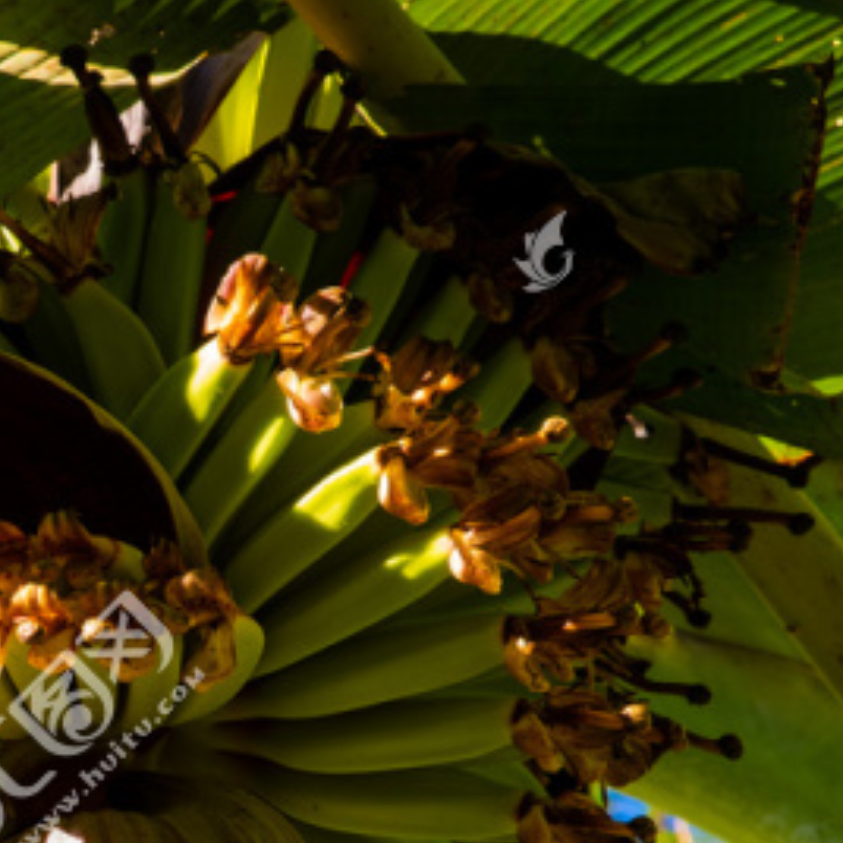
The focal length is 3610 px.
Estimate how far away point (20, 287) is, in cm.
94.3
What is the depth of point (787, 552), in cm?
102.3
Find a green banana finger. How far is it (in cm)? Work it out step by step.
Location: (385, 734)
Opposite edges: (224, 747), (511, 721)
Apparent size = √((511 - 224)² + (747 - 721)²) = 288 px
Actual size ≈ 7.6 cm
Depth = focal length × actual size / apparent size = 3610 × 7.6 / 288 = 95.3 cm
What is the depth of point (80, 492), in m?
0.901
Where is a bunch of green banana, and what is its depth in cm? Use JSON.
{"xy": [262, 605], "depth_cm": 94.7}
